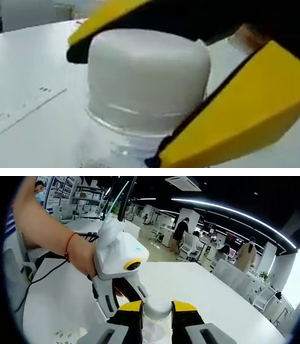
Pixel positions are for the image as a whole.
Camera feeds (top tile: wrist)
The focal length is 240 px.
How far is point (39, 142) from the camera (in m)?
0.308
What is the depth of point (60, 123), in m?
0.359
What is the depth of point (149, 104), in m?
0.053
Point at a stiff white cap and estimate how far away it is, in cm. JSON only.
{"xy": [149, 77], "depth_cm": 5.1}
